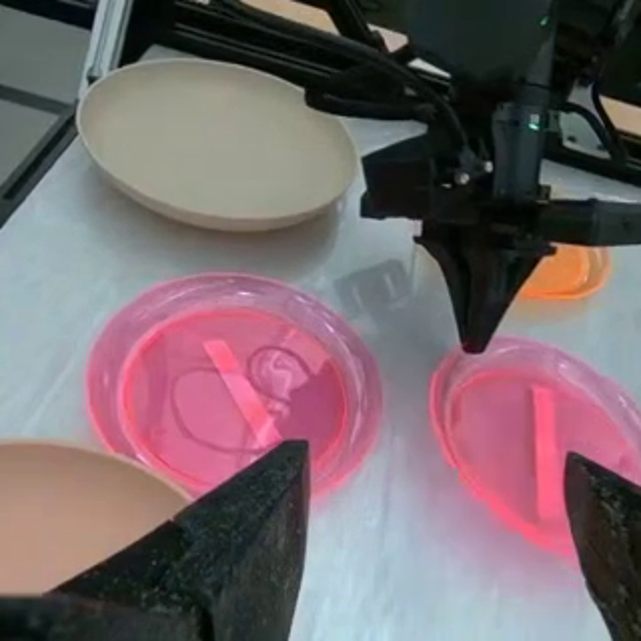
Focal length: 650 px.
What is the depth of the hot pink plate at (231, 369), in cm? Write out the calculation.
Physical size: about 15.6 cm
Edges: (89, 386), (379, 381)
Size in pixels = sqrt((379 - 89)^2 + (386 - 381)^2) = 290 px
Distance = focal length * physical size / size in pixels = 650 * 15.6 / 290 = 35.0 cm
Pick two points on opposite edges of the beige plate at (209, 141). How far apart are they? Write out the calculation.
Physical size: about 18.9 cm
Edges: (83, 101), (346, 188)
Size in pixels = sqrt((346 - 83)^2 + (188 - 101)^2) = 277 px
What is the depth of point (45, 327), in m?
0.35
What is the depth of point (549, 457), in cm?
38.1
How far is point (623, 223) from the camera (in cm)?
31.3
